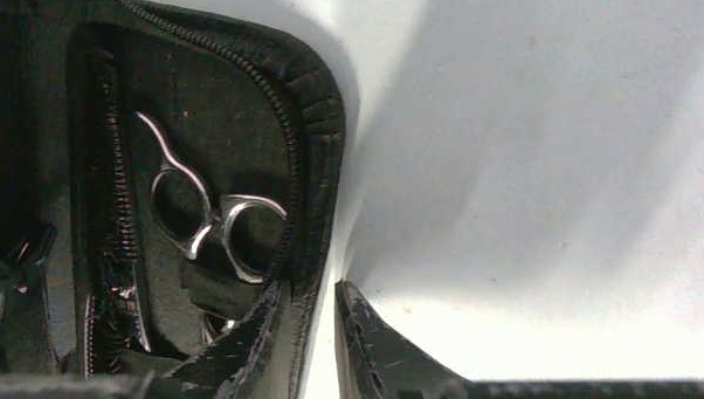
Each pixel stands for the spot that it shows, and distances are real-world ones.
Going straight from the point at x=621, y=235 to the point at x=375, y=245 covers 5.9 cm.
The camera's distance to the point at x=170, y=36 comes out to 13.4 cm.
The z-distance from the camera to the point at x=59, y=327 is 16.8 cm.
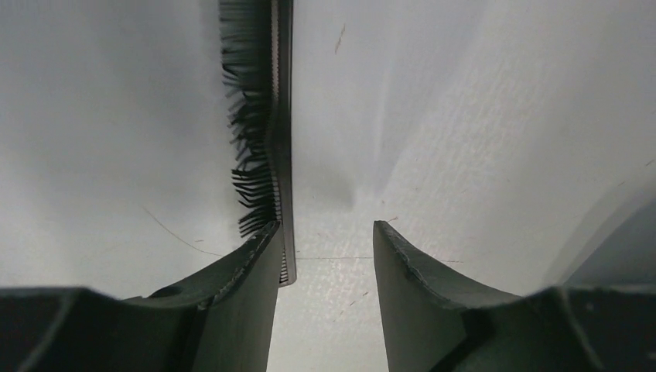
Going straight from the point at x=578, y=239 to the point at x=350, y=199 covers 14.6 cm.
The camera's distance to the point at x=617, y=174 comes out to 16.9 cm.
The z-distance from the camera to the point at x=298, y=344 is 22.6 cm.
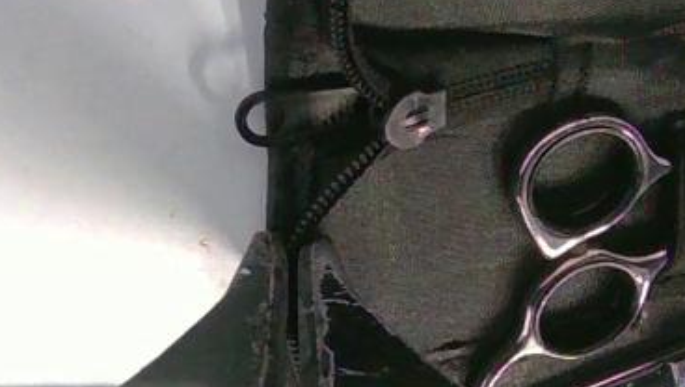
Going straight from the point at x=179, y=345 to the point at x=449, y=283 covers 7.7 cm.
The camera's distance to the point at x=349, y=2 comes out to 12.7 cm.
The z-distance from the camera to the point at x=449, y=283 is 15.9 cm.
